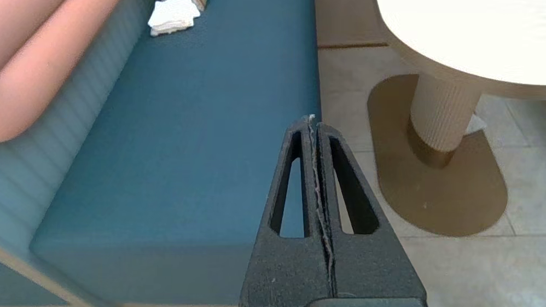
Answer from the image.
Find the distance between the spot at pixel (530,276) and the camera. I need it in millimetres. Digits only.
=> 944
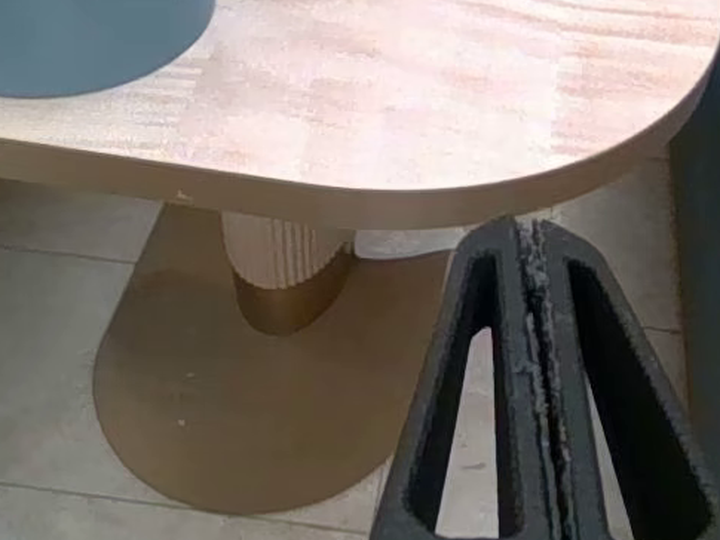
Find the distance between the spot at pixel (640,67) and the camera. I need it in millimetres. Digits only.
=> 361
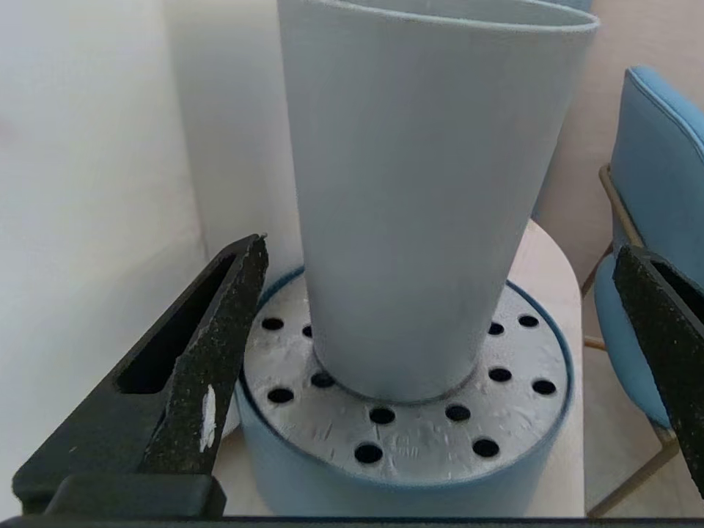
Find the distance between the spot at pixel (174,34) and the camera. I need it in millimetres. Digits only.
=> 117
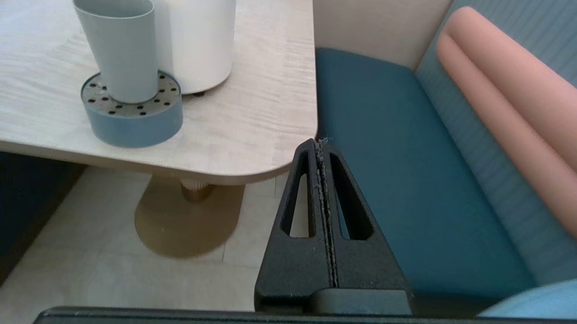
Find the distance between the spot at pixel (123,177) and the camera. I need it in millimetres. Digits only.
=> 1216
